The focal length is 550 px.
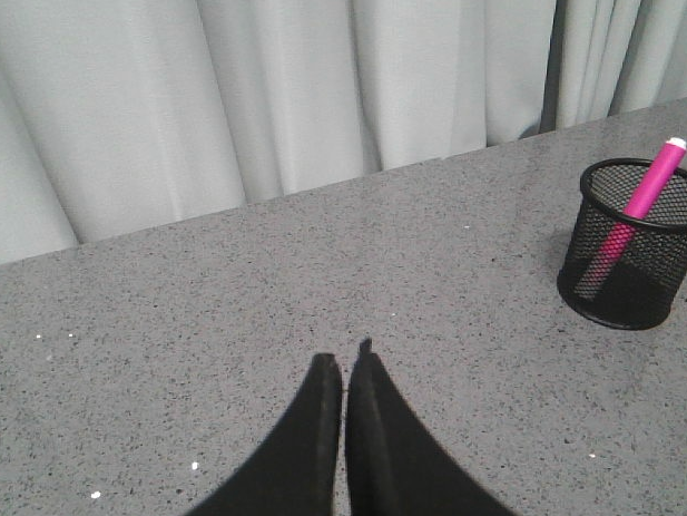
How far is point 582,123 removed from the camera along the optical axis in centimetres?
68.2

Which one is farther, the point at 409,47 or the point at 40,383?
the point at 409,47

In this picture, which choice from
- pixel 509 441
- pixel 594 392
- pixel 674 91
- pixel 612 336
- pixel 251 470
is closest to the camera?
pixel 251 470

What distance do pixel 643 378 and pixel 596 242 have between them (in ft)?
0.311

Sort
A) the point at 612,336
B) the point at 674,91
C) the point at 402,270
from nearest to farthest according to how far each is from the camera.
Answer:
the point at 612,336 → the point at 402,270 → the point at 674,91

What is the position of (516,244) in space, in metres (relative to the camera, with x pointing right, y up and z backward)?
(0.153, 0.012, -0.487)

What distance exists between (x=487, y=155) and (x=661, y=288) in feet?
0.912

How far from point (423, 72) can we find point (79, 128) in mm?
321

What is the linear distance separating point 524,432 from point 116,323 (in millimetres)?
303

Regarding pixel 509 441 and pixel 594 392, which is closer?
pixel 509 441

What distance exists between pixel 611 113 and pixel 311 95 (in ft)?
1.466

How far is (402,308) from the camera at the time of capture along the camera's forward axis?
43.2 cm

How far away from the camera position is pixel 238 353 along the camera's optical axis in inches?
15.78

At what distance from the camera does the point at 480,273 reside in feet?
1.505

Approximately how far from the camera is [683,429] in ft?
1.125

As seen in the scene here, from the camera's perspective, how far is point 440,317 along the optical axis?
0.423 m

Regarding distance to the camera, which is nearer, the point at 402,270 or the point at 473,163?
the point at 402,270

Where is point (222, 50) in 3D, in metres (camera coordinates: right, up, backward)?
(-0.106, 0.181, -0.477)

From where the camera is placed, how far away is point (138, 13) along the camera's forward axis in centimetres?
39.5

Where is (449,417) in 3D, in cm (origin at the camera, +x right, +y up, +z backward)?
(6.7, -10.1, -35.5)

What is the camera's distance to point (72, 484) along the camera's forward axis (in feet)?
1.079

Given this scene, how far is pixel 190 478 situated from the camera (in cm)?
32.9

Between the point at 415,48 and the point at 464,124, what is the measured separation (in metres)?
0.112
